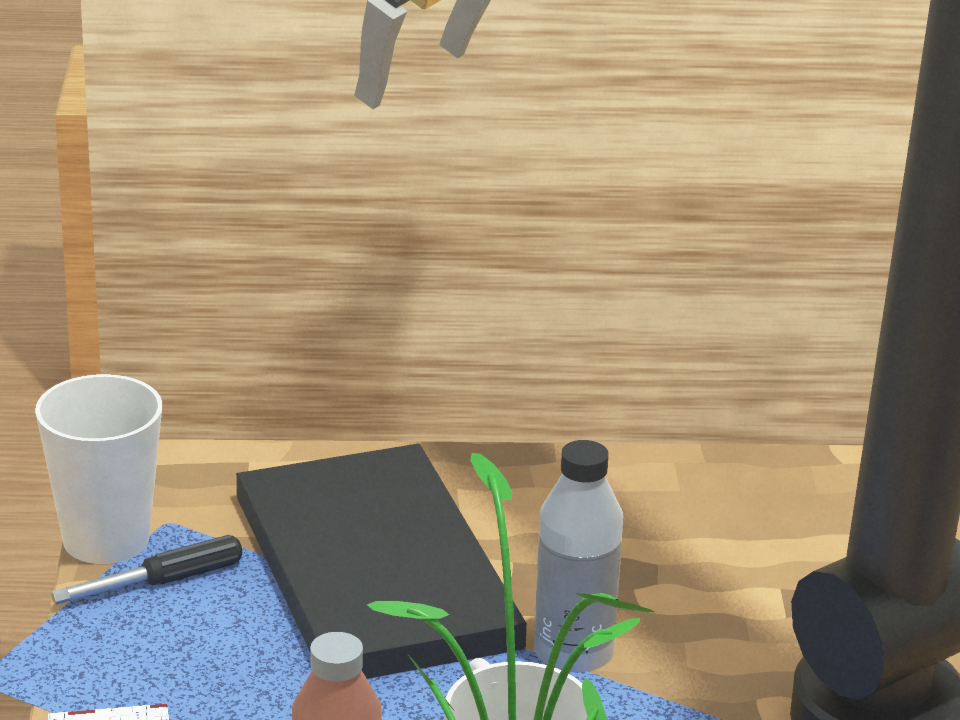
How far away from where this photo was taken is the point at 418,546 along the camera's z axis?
1838 millimetres

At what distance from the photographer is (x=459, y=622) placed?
1.764 meters

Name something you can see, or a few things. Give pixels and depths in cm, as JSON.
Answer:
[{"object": "box", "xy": [377, 552], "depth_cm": 183.1}, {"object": "cup", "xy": [101, 463], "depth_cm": 179.4}]

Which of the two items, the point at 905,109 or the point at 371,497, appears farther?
the point at 905,109

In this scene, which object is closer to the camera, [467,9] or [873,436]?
[873,436]

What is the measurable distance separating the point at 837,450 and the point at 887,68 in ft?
1.030

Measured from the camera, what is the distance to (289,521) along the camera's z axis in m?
1.860

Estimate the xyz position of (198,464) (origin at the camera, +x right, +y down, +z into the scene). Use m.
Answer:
(-0.207, 0.077, 1.961)

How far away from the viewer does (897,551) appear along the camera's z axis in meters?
1.610

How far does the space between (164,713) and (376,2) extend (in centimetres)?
51.6

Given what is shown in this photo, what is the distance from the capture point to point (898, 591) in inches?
64.01

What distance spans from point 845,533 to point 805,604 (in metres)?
0.248

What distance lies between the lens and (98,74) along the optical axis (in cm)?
207.6

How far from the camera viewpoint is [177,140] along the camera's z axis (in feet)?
6.913

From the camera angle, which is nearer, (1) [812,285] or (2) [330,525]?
(2) [330,525]

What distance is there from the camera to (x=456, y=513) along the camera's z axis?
187.4 centimetres

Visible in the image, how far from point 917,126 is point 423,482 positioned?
1.819 ft

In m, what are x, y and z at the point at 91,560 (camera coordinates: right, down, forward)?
(-0.269, 0.139, 1.848)
